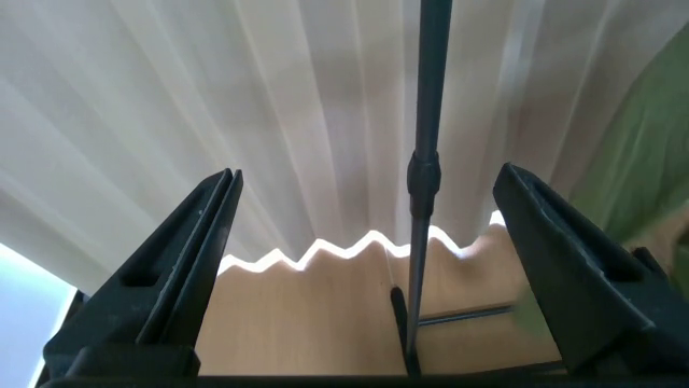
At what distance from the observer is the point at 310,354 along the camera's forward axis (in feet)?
3.23

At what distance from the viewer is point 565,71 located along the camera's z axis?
703 mm

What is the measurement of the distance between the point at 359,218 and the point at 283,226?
220mm

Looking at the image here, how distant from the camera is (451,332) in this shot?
940mm

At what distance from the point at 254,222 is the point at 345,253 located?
320mm

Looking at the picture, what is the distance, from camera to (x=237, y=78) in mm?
656

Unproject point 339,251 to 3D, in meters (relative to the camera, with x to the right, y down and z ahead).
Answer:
(0.002, 0.186, 1.152)

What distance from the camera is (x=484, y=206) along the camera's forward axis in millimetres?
1016

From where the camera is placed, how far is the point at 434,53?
0.24m

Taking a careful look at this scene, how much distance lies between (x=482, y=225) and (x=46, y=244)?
1290 mm

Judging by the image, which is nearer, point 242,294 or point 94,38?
point 94,38

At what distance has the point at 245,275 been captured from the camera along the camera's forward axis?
1.18 metres

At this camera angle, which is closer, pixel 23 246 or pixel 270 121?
pixel 270 121

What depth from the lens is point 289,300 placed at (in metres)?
1.09

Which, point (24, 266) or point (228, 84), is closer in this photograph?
point (228, 84)

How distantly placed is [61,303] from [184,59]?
40.50 inches

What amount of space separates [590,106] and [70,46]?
1032 mm

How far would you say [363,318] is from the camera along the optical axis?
1018 mm

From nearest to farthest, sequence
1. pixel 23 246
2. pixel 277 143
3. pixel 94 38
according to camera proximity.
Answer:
pixel 94 38 < pixel 277 143 < pixel 23 246

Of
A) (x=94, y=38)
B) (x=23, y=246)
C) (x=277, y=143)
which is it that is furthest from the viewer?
(x=23, y=246)

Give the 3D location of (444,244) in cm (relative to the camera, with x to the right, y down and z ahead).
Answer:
(33.0, 15.5, 110.5)

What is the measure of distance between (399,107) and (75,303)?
4.134ft

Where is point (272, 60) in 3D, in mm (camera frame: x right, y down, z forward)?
(-120, -242, 637)
